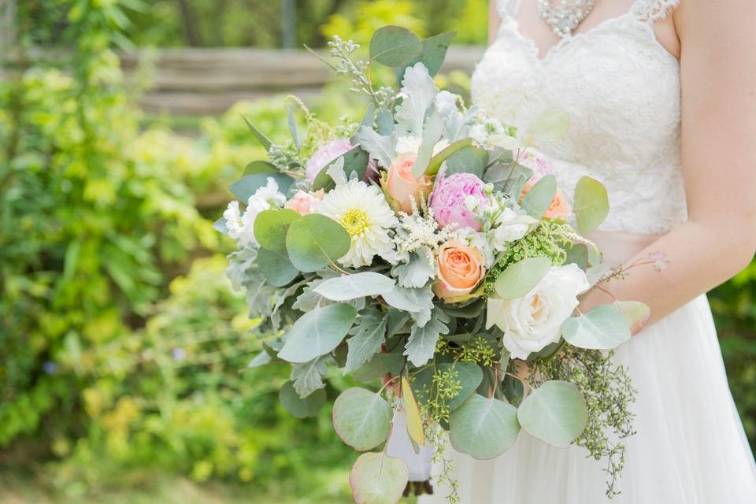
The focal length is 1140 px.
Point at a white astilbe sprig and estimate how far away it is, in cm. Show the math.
Pixel: (421, 231)
Opposite edges: (398, 225), (453, 237)
Size in pixels = √((453 - 398)² + (237 - 225)²) = 56 px
Real size ≈ 5.5 cm
Depth = focal length × real size / size in pixels = 1140 × 5.5 / 56 = 112.0 cm
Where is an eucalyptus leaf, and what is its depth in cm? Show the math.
Pixel: (355, 286)
Opposite edges: (314, 290), (394, 282)
Size in pixels = √((394 - 314)² + (290 - 282)²) = 80 px
Real size ≈ 7.6 cm
Depth = focal length × real size / size in pixels = 1140 × 7.6 / 80 = 108.3 cm
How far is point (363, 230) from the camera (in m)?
1.096
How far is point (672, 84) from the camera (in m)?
1.245
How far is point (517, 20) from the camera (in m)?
1.442
